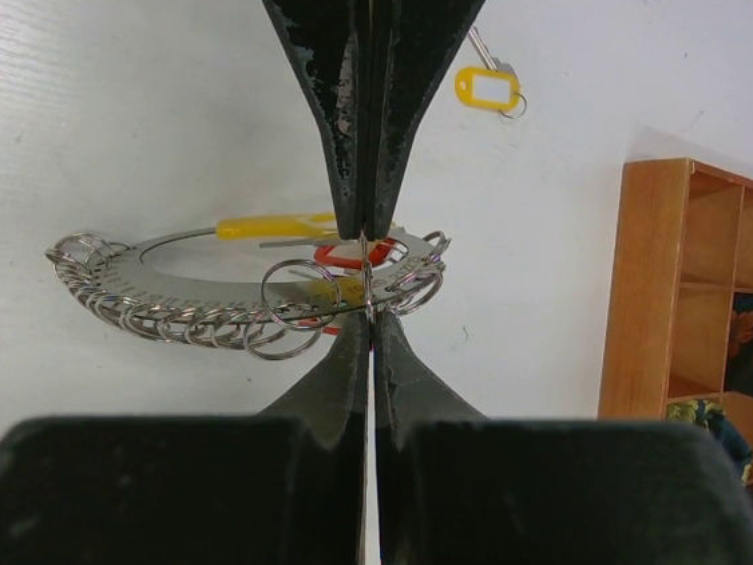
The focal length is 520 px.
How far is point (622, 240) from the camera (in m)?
0.390
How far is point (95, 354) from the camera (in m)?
0.212
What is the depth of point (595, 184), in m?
0.377
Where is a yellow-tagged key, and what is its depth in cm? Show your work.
Pixel: (482, 87)
Opposite edges: (484, 107), (490, 70)
Apparent size = √((490 - 484)² + (107 - 70)²) = 37 px
Real size ≈ 2.3 cm
Depth = focal length · real size / apparent size = 520 · 2.3 / 37 = 32.3 cm
